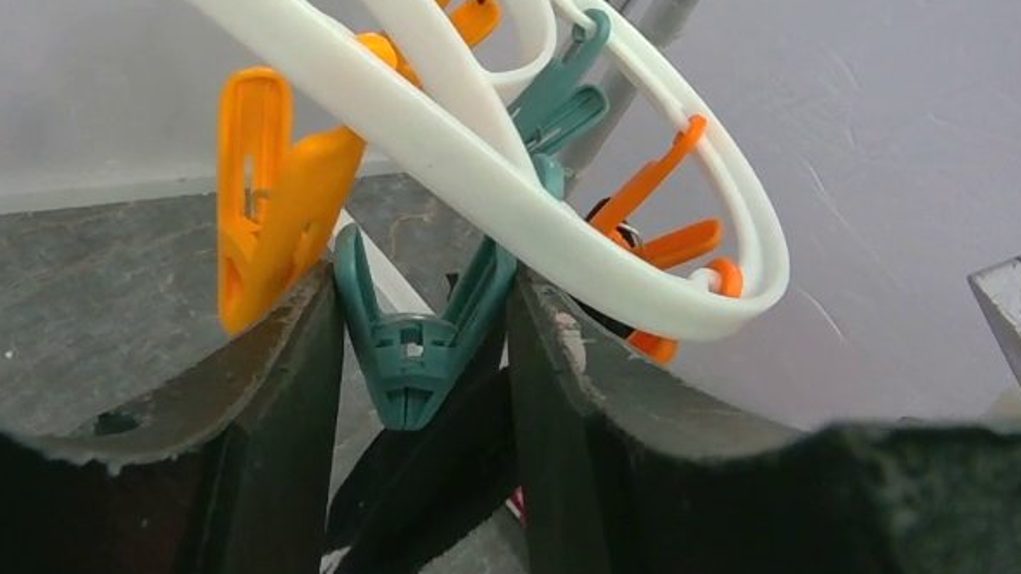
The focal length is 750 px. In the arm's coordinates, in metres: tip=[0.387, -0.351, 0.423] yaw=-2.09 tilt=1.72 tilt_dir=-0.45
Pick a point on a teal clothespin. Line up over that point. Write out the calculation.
Teal clothespin: pixel (403, 372)
Where the gripper would land: (425, 277)
Gap right in the image ≈ -0.002 m
Gap up in the image ≈ -0.018 m
Image right, in the arm's axes = (cos(yaw), sin(yaw)) = (cos(-2.09), sin(-2.09)) = (-0.496, -0.868)
Image up, in the arm's axes = (-sin(yaw), cos(yaw)) = (0.868, -0.496)
Move = gap right · image right + gap up · image up = -0.002 · (-0.496, -0.868) + (-0.018) · (0.868, -0.496) = (-0.015, 0.011) m
New position = tip + move = (0.387, -0.351) + (-0.015, 0.011) = (0.372, -0.340) m
Length of the move = √((-0.015)² + 0.011²) = 0.019 m
Already lined up (within 0.02 m)? 0.019 < 0.02, so yes
